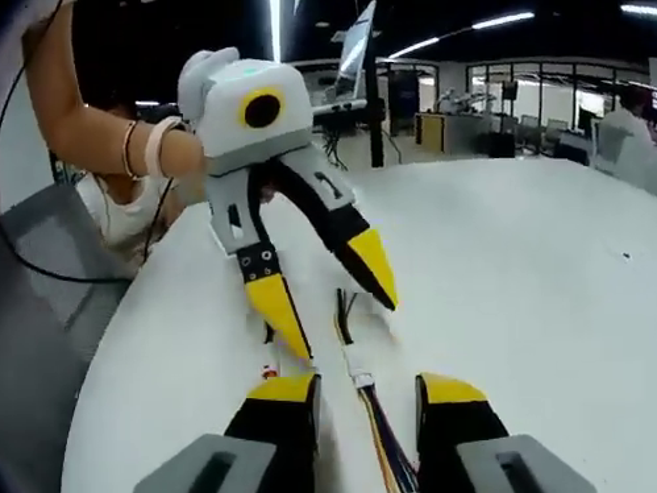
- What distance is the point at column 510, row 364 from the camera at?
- 13.4 cm.
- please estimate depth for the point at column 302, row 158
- 18.5 cm.
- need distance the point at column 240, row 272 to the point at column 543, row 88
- 566.1 cm.
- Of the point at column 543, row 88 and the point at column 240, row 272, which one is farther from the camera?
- The point at column 543, row 88.
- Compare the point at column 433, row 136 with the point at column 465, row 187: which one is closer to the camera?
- The point at column 465, row 187.
